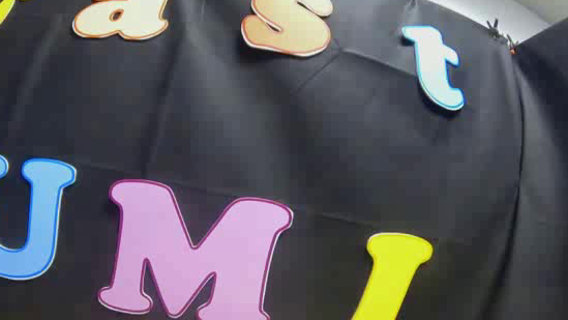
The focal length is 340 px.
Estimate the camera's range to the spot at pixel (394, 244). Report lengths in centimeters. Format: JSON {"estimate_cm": 62.6}
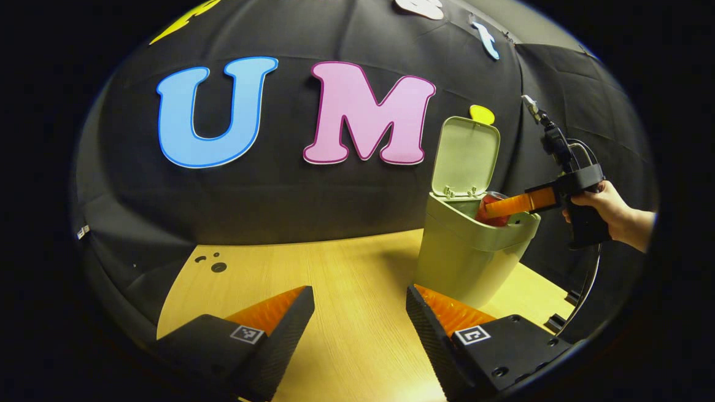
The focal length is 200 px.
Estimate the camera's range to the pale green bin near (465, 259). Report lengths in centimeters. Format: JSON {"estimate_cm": 28.3}
